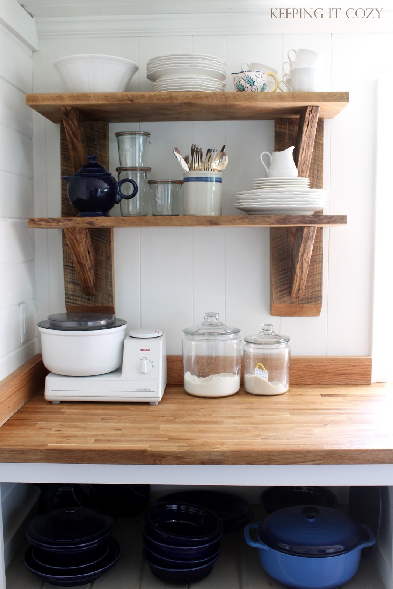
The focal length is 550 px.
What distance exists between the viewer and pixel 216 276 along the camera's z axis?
6.51 feet

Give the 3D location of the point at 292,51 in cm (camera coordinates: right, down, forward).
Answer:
(31, -79, 180)

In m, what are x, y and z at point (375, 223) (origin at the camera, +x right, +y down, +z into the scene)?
(0.63, -0.25, 1.94)

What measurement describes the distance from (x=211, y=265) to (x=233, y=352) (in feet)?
1.07

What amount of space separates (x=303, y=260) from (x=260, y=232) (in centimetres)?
21

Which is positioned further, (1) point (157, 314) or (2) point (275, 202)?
(1) point (157, 314)

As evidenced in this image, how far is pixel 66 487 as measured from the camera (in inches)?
75.2

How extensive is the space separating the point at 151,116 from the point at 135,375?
85cm

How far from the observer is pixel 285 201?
1.66 metres

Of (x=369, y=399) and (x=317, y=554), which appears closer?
(x=317, y=554)

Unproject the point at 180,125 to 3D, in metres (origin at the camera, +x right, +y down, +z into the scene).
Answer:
(-0.06, -0.59, 1.93)

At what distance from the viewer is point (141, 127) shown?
193cm

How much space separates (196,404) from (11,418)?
0.56 meters

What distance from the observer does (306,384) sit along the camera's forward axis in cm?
199

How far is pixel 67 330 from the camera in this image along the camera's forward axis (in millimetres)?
1712

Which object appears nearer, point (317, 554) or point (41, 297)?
point (317, 554)

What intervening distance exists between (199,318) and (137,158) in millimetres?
603

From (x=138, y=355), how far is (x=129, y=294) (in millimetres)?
299

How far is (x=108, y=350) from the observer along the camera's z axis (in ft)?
5.81

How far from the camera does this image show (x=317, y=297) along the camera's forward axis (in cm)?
197

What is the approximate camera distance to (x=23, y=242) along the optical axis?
188 centimetres
